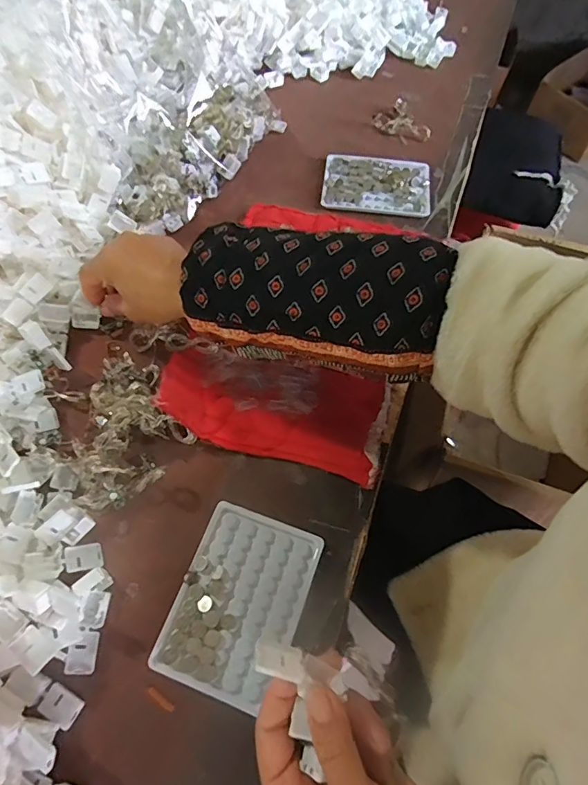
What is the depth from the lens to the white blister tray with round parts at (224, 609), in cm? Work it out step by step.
Opposite edges: (279, 521), (204, 695)
Physical size parallel to the image plane ≈ 14.7 cm
Apparent size = sqrt((279 - 204)^2 + (695 - 521)^2) = 189 px
Focal length ≈ 460 px
Depth = focal length * physical size / apparent size = 460 * 14.7 / 189 = 35.8 cm
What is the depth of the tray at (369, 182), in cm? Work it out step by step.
Opposite edges: (322, 180), (430, 192)
Physical size parallel to the image plane ≈ 13.4 cm
Apparent size = sqrt((430 - 322)^2 + (192 - 180)^2) = 109 px
Depth = focal length * physical size / apparent size = 460 * 13.4 / 109 = 56.6 cm
